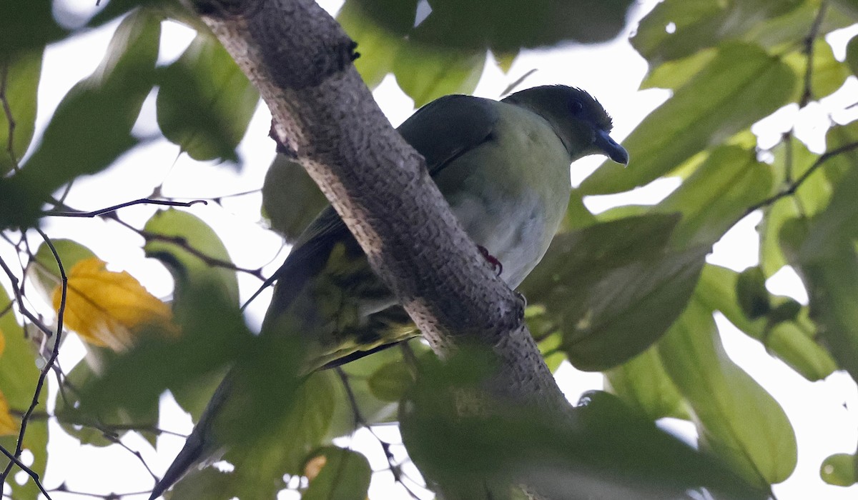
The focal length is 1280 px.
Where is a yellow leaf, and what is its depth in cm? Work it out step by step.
Location: (110, 306)
Edges: (57, 286), (176, 331)
Apparent size = √((176 - 57)² + (331 - 286)²) = 127 px
Actual size ≈ 6.8 cm
Depth = focal length · actual size / apparent size = 1280 · 6.8 / 127 = 68.5 cm
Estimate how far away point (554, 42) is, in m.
0.501
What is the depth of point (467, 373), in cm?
49.0
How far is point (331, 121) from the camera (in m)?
0.717
